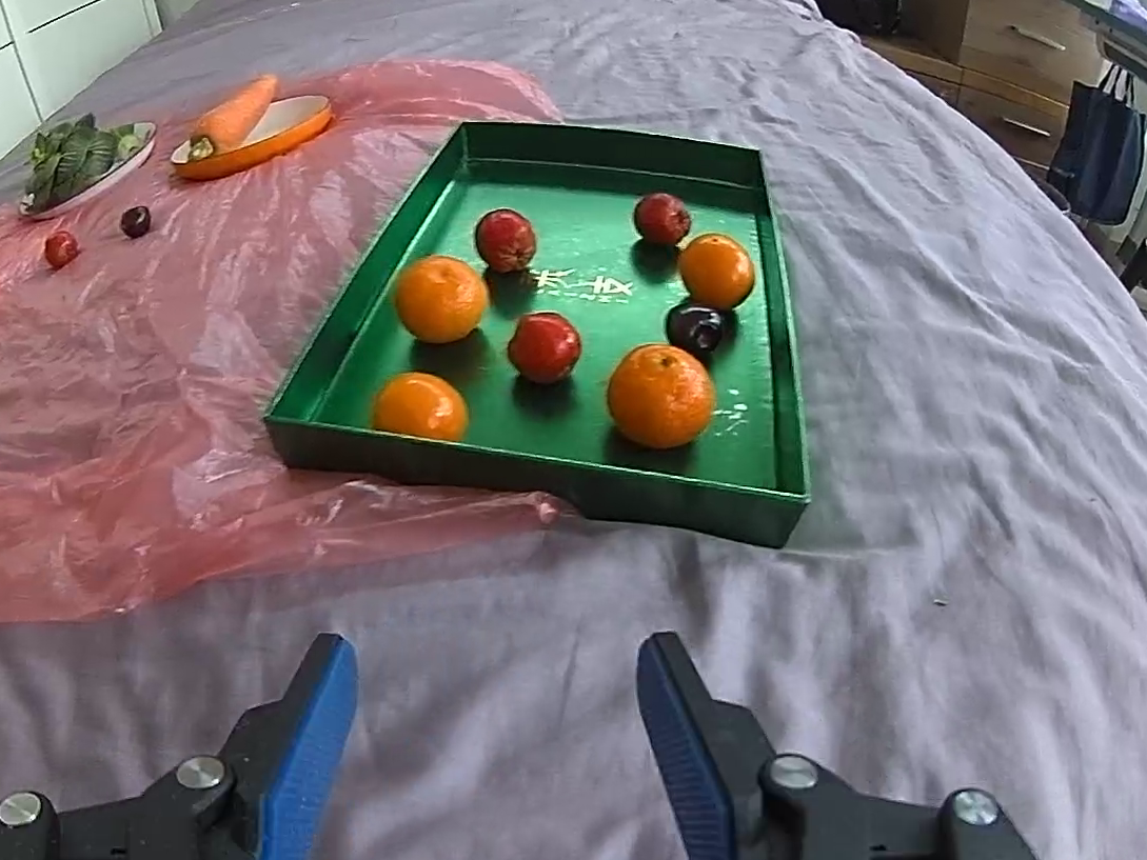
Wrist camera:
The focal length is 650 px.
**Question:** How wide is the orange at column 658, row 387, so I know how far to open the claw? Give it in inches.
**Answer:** ~1.7 in

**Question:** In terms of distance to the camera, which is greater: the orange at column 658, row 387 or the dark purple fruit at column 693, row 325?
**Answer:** The dark purple fruit

